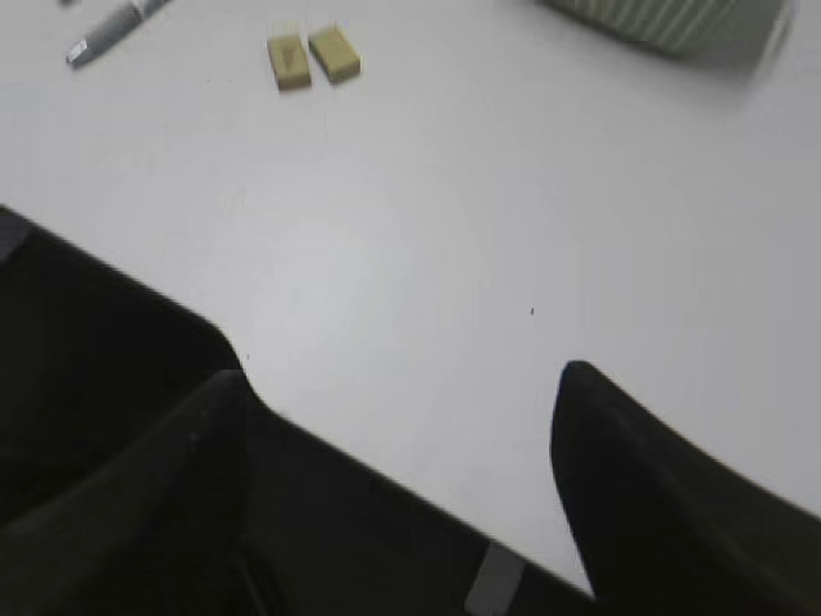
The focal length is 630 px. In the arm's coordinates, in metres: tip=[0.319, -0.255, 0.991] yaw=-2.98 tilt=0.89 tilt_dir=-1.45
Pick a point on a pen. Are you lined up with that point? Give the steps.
Pen: pixel (116, 28)
Spot straight below the gripper: (368, 579)
Gap right in the image ≈ -0.169 m
Gap up in the image ≈ 0.296 m
Image right, in the arm's axes = (cos(yaw), sin(yaw)) = (cos(-2.98), sin(-2.98)) = (-0.987, -0.161)
Image up, in the arm's axes = (-sin(yaw), cos(yaw)) = (0.161, -0.987)
Move = gap right × image right + gap up × image up = -0.169 × (-0.987, -0.161) + 0.296 × (0.161, -0.987) = (0.214, -0.265) m
Goal = tip + move = (0.319, -0.255) + (0.214, -0.265) = (0.533, -0.520) m
Length of the move = √(0.214² + (-0.265)²) = 0.341 m
Lined up (within 0.02 m)? 0.341 ≥ 0.02, so no
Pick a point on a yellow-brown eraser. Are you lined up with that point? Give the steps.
Yellow-brown eraser: pixel (331, 50)
Spot straight below the gripper: (368, 579)
Gap right in the image ≈ -0.034 m
Gap up in the image ≈ 0.285 m
Image right, in the arm's axes = (cos(yaw), sin(yaw)) = (cos(-2.98), sin(-2.98)) = (-0.987, -0.161)
Image up, in the arm's axes = (-sin(yaw), cos(yaw)) = (0.161, -0.987)
Move = gap right × image right + gap up × image up = -0.034 × (-0.987, -0.161) + 0.285 × (0.161, -0.987) = (0.079, -0.276) m
Goal = tip + move = (0.319, -0.255) + (0.079, -0.276) = (0.398, -0.531) m
Length of the move = √(0.079² + (-0.276)²) = 0.287 m
Lined up (within 0.02 m)? 0.287 ≥ 0.02, so no
